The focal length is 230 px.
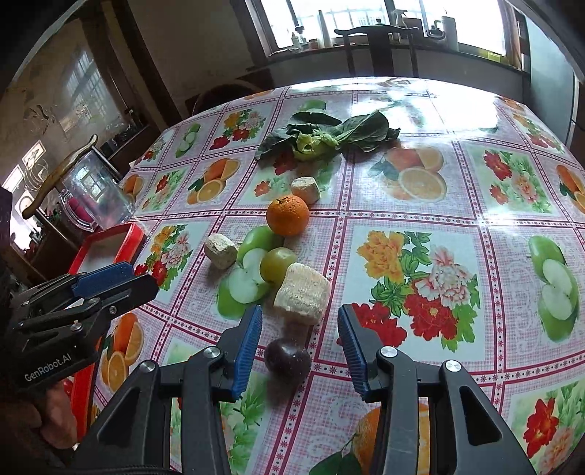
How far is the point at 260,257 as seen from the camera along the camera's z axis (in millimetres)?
182

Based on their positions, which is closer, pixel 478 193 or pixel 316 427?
pixel 316 427

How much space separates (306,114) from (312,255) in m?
0.205

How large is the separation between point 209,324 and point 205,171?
23.9cm

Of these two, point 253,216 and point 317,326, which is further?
point 253,216

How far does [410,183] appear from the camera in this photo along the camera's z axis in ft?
0.601

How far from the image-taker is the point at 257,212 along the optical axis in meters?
0.216

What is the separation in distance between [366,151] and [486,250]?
157 mm

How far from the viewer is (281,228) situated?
17.4 cm

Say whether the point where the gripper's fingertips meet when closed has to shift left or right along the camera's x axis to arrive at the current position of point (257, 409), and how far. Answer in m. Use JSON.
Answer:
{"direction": "left", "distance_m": 0.026}

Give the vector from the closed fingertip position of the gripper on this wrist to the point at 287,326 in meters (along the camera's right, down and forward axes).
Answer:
(-0.008, 0.012, 0.011)

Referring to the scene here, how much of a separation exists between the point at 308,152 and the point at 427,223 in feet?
0.471

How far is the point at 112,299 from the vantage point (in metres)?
0.094

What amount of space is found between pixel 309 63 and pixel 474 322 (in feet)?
4.964

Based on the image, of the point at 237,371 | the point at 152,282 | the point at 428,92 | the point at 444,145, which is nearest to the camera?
the point at 237,371

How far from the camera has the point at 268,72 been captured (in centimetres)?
114.0

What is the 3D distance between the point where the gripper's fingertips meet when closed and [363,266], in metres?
0.056

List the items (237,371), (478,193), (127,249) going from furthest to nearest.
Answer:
(127,249), (478,193), (237,371)

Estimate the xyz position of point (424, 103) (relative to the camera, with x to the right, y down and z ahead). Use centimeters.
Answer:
(18.1, -21.3, 23.3)

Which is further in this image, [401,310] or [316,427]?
[401,310]

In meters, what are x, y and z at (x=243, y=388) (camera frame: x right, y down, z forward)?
(-0.021, 0.052, 0.072)

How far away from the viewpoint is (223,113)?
0.356m

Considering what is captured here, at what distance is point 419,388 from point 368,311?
0.072 meters

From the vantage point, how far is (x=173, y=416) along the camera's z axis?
4.46 inches

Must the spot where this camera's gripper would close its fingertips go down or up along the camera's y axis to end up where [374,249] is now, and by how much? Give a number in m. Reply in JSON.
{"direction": "up", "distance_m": 0.038}

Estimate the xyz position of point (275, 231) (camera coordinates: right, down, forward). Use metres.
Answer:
(-0.019, -0.016, 0.180)

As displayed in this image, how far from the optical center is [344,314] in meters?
0.109
